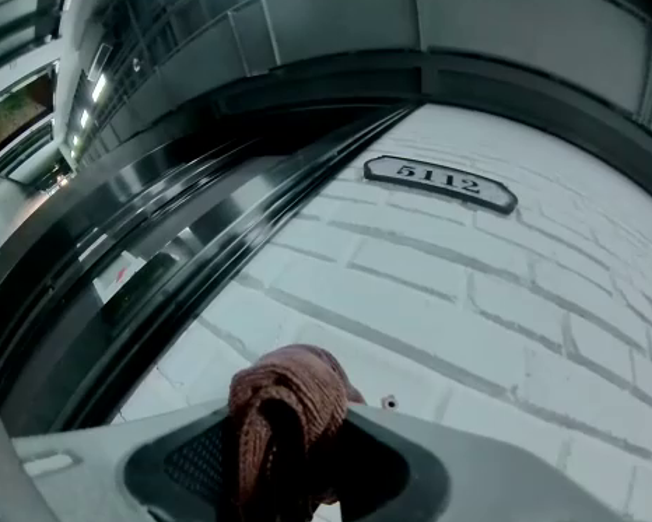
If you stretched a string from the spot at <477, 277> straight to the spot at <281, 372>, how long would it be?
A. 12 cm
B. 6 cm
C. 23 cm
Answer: C.
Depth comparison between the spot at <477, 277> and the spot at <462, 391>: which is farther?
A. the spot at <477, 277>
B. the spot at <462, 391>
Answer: A.
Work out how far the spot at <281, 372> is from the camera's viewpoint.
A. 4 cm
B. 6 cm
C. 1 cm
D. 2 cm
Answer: B.
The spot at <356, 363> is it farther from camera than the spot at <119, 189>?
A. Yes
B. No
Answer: B.
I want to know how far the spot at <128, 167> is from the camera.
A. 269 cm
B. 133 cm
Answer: B.
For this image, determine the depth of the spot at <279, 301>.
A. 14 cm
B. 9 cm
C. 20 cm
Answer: C.
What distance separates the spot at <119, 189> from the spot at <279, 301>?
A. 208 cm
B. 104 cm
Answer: A.
